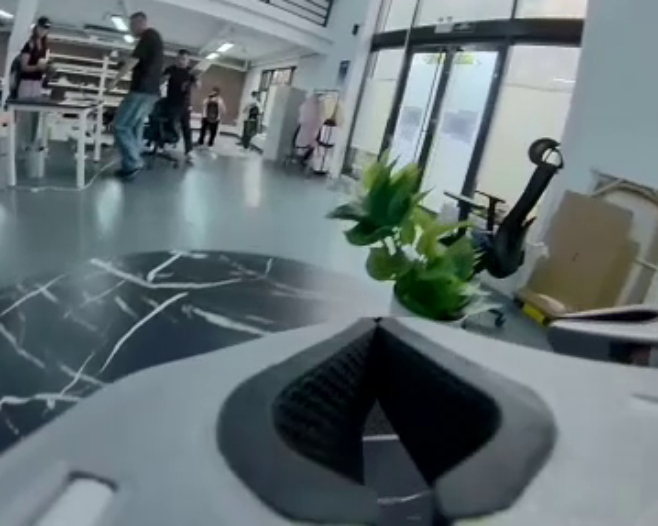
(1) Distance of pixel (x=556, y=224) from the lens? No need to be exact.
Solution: 1.8 m
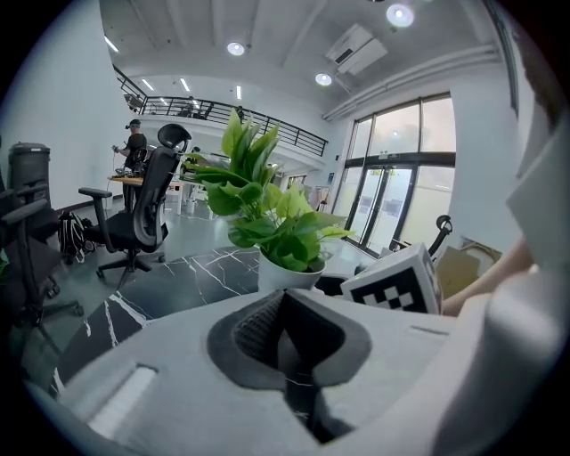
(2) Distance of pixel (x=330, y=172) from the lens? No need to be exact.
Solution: 4.4 m
